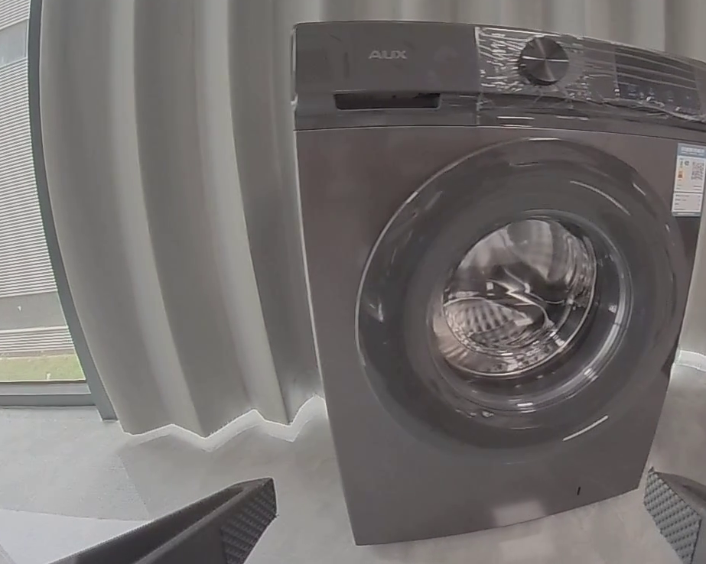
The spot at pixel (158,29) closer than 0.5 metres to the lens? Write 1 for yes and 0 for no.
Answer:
0
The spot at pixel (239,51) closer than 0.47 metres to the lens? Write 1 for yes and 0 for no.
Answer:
0
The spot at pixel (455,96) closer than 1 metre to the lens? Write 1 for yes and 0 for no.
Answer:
1
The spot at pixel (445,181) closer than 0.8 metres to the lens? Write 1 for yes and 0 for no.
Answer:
1
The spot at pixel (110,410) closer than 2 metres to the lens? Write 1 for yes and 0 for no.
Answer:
1
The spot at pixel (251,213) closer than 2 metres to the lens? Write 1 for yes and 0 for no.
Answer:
1
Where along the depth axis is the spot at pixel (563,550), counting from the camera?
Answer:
About 0.580 metres
